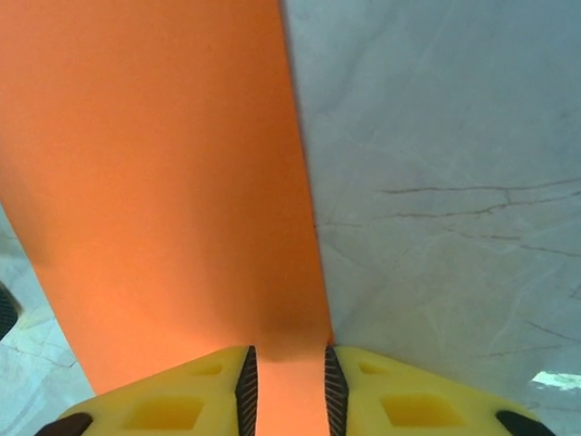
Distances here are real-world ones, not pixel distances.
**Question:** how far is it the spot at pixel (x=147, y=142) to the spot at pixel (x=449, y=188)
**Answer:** Roughly 5.7 cm.

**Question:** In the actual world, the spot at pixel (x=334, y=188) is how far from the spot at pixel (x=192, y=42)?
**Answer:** 3.4 cm or so.

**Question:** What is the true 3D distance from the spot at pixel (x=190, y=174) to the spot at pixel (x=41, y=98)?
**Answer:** Just about 4.0 cm.

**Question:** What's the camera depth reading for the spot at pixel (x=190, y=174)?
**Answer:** That's 8.4 cm.

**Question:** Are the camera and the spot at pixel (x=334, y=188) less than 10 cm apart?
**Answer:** Yes.

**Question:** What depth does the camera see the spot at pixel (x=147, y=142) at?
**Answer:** 8.4 cm.

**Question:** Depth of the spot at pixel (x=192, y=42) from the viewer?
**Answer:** Depth: 6.9 cm.

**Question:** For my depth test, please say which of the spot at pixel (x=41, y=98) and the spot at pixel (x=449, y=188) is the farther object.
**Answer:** The spot at pixel (x=41, y=98).

